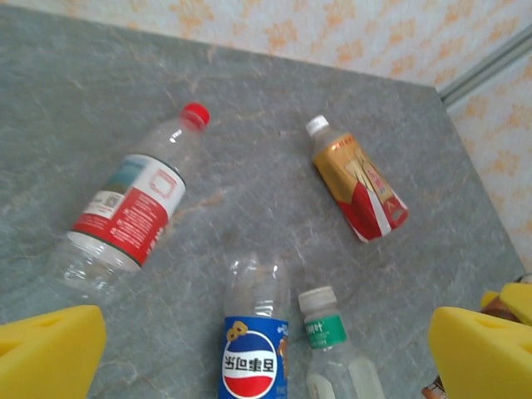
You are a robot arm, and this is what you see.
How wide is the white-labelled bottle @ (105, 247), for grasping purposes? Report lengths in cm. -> Around 6.5 cm, I'd say.
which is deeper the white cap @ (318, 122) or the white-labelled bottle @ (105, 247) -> Probably the white cap.
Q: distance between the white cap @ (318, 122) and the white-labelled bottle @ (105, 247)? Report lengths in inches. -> I'd say 12.3 in.
